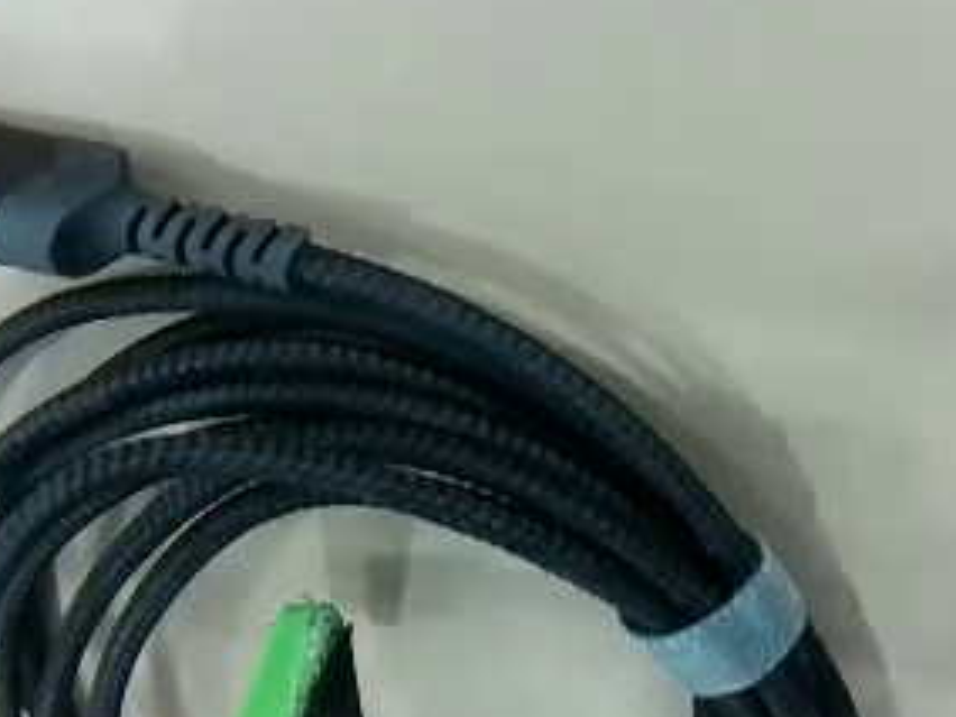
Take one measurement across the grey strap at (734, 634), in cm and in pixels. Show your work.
Physical size ≈ 1.7 cm
Opposite edges: (677, 682), (794, 586)
Apparent size = √((794 - 677)² + (682 - 586)²) = 151 px
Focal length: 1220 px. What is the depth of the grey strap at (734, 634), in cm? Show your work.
Depth = focal length × physical size / apparent size = 1220 × 1.7 / 151 = 13.7 cm
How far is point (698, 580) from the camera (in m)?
0.133
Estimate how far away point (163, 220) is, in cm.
12.8
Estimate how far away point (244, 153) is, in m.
0.133
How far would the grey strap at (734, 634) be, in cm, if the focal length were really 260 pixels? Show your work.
Depth = focal length × physical size / apparent size = 260 × 1.7 / 151 = 2.9 cm
